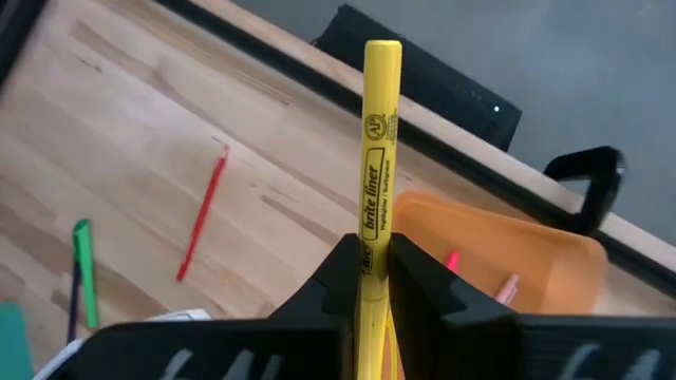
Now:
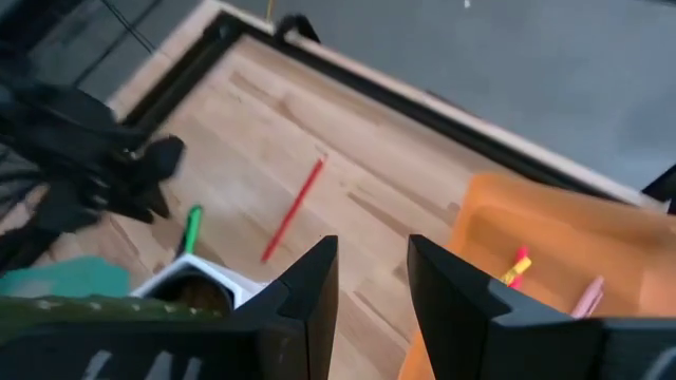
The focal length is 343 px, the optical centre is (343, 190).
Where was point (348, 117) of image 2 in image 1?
[246, 94]
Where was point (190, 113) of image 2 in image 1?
[32, 89]
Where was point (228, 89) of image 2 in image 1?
[75, 49]
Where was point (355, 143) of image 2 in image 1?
[260, 130]
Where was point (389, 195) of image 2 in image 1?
[307, 196]
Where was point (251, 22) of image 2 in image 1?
out of view
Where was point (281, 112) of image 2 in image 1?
[158, 87]
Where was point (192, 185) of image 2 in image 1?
[66, 191]
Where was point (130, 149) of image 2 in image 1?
out of view
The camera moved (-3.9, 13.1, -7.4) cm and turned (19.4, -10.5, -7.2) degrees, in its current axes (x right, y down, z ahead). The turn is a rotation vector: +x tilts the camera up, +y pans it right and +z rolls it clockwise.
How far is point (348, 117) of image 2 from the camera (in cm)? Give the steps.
Match in image 1: (246, 94)
Lens distortion: small
With the camera's turn undone = (246, 94) rotated by (-19.4, 10.5, 7.2) degrees = (319, 207)
Disparity in y = 207 − 117 = 90 px
Pixels from centre = 207 − 190 = 17 px
Depth = (focal length × move down − pixels from centre × move ahead) ÷ disparity = (343 × 13.1 − 17 × (-7.4)) ÷ 90 = (4493.3 − (-125.8)) ÷ 90 = 4619.1 ÷ 90 = 51.3 cm
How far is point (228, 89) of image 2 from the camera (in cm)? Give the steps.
Match in image 1: (75, 49)
Lens distortion: small
With the camera's turn undone = (75, 49) rotated by (-19.4, 10.5, 7.2) degrees = (190, 157)
Disparity in y = 157 − 89 = 68 px
Pixels from centre = 157 − 190 = -33 px
Depth = (focal length × move down − pixels from centre × move ahead) ÷ disparity = (343 × 13.1 − (-33) × (-7.4)) ÷ 68 = (4493.3 − 244.2) ÷ 68 = 4249.1 ÷ 68 = 62.5 cm
